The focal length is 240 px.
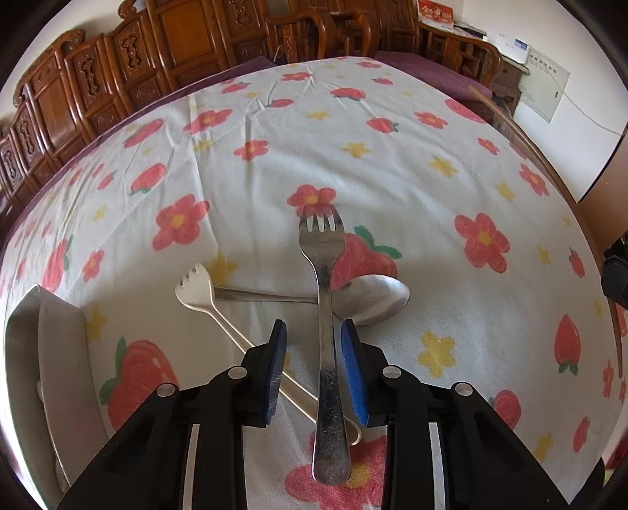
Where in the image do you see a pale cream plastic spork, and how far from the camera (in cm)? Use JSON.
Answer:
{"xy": [198, 292], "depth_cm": 12.3}

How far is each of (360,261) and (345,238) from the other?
1.8cm

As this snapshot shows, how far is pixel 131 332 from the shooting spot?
0.427ft

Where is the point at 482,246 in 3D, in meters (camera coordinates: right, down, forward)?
(0.127, -0.015, 0.149)

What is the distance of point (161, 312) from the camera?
0.449ft

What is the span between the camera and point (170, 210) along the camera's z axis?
0.179 metres

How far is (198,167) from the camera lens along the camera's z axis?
203 mm

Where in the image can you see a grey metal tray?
(59, 353)

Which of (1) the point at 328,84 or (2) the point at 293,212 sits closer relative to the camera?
(2) the point at 293,212

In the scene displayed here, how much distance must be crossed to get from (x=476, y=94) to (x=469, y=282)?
3.041 ft

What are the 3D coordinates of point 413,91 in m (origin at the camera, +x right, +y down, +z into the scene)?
(0.158, -0.279, 0.283)

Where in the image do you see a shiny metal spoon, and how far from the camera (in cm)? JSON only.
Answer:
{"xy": [371, 300], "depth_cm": 12.7}

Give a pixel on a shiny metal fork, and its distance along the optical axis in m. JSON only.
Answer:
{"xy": [325, 314], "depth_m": 0.127}

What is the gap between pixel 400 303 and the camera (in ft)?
0.412

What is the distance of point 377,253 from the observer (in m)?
0.150

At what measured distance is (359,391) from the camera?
75mm

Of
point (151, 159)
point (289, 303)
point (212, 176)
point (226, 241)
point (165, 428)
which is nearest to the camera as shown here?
point (165, 428)

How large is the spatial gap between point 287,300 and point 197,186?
13.8 cm

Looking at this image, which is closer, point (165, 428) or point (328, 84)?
point (165, 428)

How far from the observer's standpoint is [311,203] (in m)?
0.171

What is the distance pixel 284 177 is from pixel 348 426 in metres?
0.179
